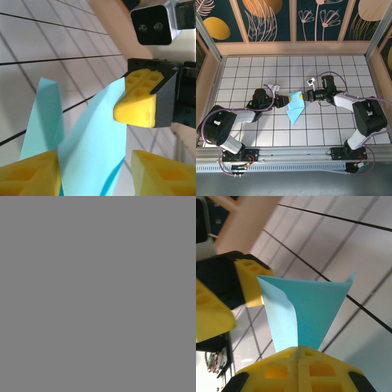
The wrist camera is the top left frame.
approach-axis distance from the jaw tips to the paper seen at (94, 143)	2 cm.
